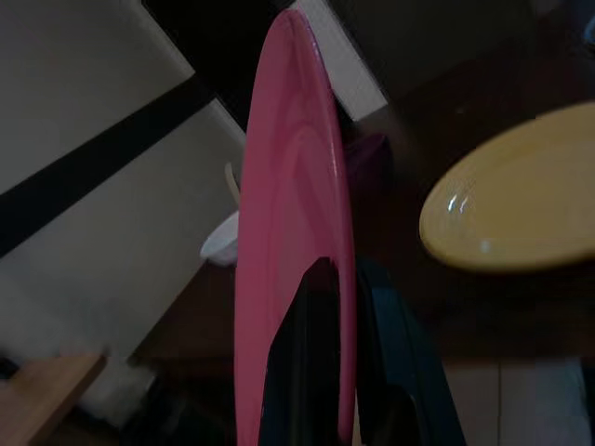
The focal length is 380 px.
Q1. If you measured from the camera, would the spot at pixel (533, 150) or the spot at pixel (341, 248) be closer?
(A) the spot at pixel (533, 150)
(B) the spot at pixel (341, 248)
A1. (B)

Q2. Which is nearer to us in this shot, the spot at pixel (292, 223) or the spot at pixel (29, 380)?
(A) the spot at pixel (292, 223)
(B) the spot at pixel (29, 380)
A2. (A)

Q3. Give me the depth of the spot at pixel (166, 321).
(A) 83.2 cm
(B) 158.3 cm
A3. (A)

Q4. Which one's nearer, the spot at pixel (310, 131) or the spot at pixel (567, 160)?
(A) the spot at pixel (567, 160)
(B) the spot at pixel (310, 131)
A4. (B)

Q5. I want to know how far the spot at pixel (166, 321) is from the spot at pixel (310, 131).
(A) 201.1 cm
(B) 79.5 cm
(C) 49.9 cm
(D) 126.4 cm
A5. (B)

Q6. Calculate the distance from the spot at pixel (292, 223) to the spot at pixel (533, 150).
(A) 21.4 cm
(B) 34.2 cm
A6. (B)

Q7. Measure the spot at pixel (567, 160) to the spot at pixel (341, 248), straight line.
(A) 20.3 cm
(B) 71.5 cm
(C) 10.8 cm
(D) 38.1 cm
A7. (D)

